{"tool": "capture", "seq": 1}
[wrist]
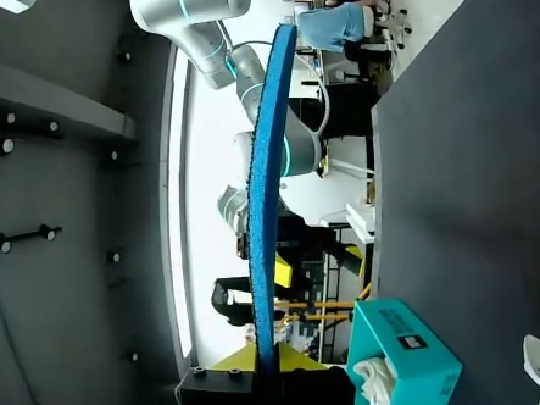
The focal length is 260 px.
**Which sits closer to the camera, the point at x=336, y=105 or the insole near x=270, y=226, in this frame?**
The insole near x=270, y=226

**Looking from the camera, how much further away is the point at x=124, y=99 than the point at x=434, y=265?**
Roughly 2.50 m

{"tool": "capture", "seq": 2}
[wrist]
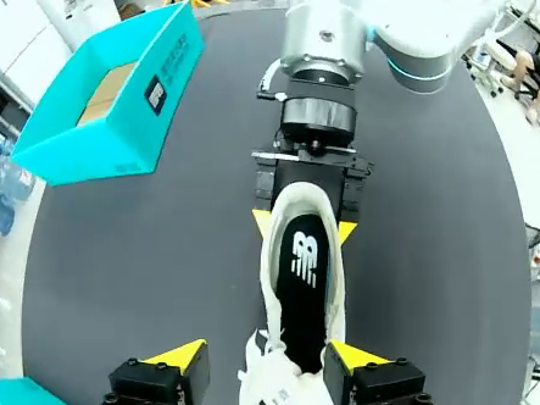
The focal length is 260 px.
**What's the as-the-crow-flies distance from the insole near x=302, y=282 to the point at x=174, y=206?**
Roughly 0.21 m

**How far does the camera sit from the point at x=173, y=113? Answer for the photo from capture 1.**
Roughly 3.02 m

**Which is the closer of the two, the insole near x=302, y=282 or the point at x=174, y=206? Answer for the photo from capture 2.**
The insole near x=302, y=282

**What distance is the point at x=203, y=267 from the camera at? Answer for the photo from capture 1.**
Roughly 3.29 m

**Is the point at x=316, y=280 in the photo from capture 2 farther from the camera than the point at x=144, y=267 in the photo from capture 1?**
Nope

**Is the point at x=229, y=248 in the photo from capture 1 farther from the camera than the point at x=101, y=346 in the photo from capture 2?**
Yep

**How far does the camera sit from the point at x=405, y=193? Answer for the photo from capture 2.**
Roughly 0.34 m

